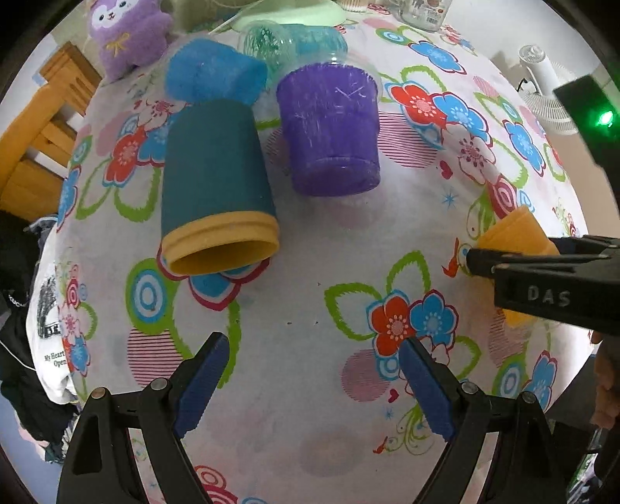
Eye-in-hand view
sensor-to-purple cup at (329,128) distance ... 0.108 metres.
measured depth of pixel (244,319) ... 0.148 metres.
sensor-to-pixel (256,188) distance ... 0.114 metres.
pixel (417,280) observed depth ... 0.153 metres.
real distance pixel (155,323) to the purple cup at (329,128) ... 0.173 metres.
